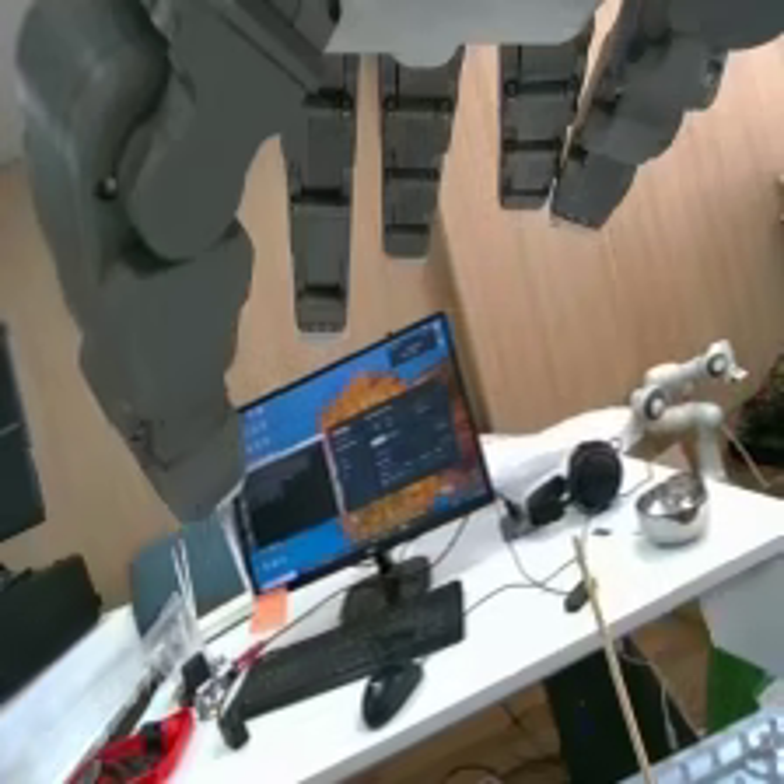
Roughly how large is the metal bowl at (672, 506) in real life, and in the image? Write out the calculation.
Real size ≈ 10.7 cm
Edge pixels: (672, 477), (672, 544)
Size in pixels = 544 - 477 = 67 px
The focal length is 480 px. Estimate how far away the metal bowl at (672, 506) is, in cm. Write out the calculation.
Depth = focal length · real size / size in pixels = 480 · 10.7 / 67 = 76.7 cm
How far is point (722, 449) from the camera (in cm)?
269.9
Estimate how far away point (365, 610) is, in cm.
98.3
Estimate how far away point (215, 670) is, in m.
1.035
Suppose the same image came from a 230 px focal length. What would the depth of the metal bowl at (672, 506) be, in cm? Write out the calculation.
Depth = focal length · real size / size in pixels = 230 · 10.7 / 67 = 36.7 cm
